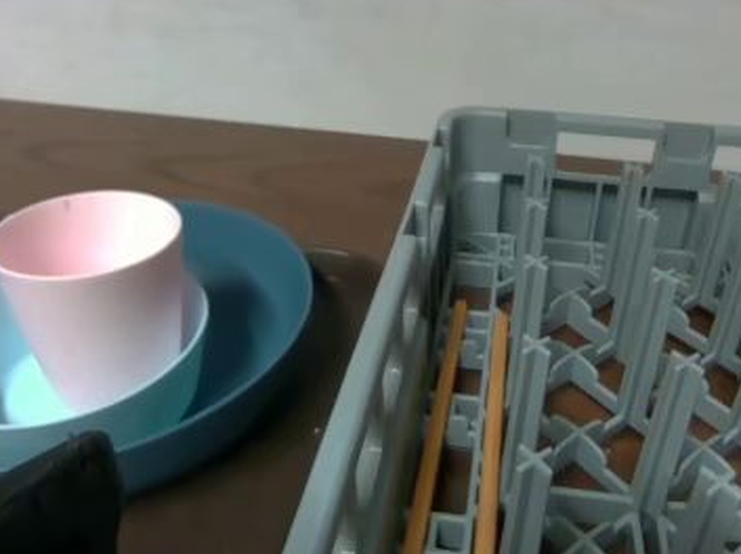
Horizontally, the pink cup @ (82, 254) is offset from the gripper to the left.
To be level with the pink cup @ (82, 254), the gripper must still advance 8.3 inches.
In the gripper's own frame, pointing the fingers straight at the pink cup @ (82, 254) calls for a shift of 6.6 inches left and 2.5 inches down.
